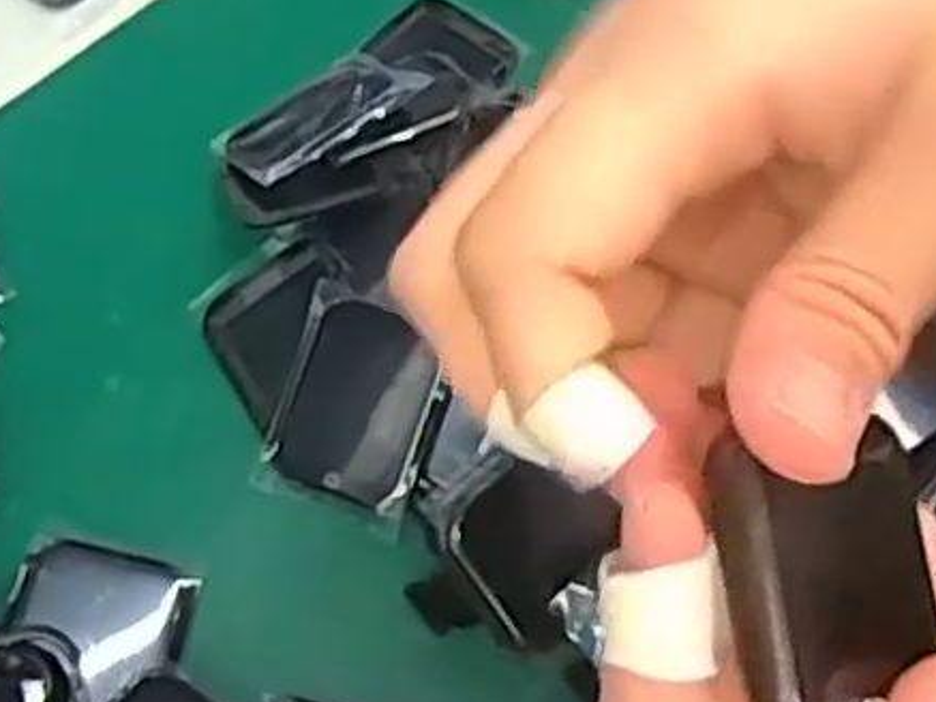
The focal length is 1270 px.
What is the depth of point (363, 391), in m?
0.257
